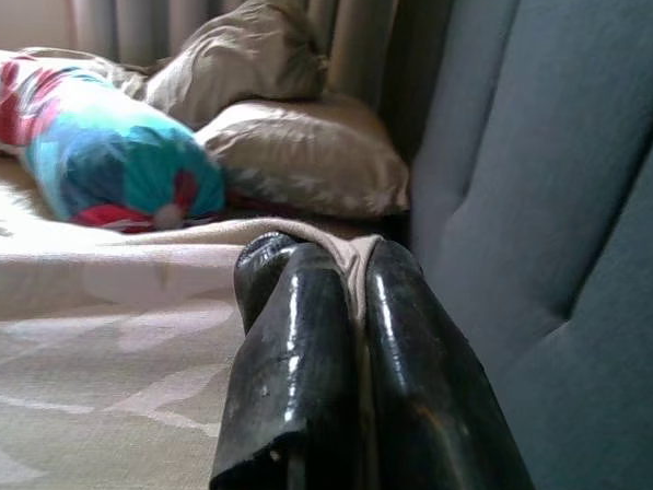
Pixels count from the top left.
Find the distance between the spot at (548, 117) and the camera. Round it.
It's 38 cm away.

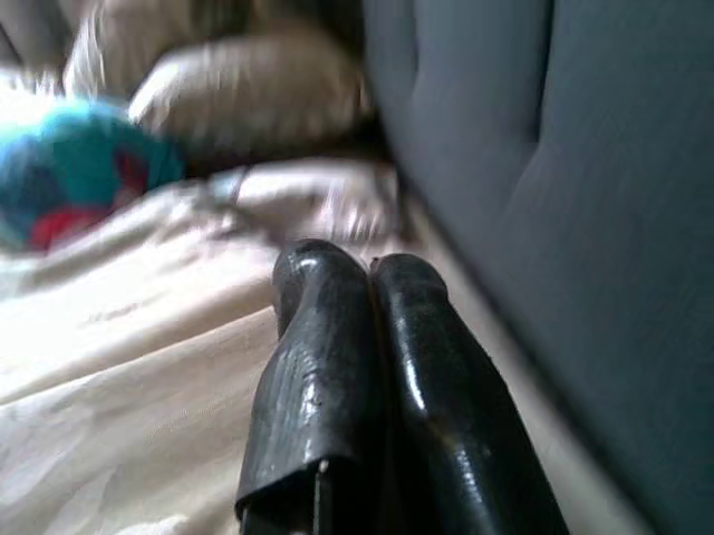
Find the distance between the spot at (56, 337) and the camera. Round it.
It's 29 cm away.

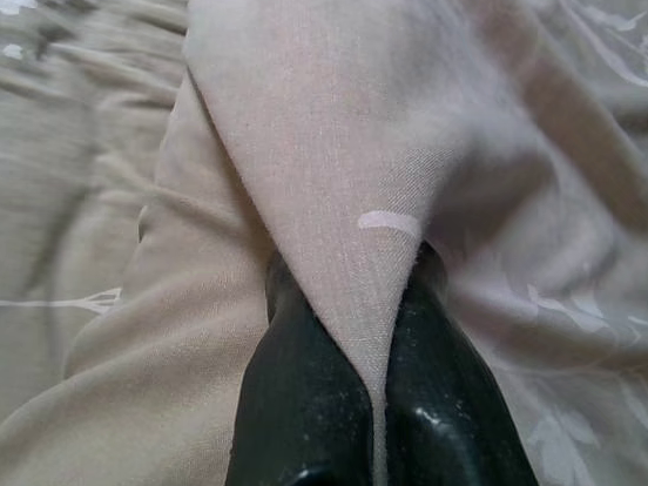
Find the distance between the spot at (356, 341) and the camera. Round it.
It's 6 cm away.

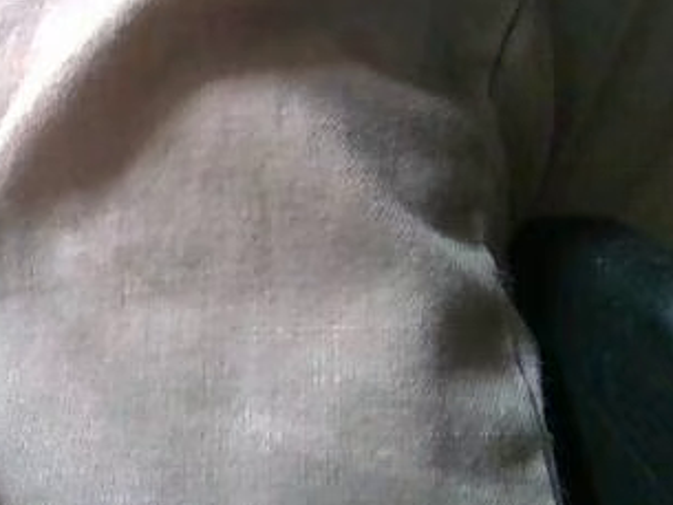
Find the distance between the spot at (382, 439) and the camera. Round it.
It's 8 cm away.

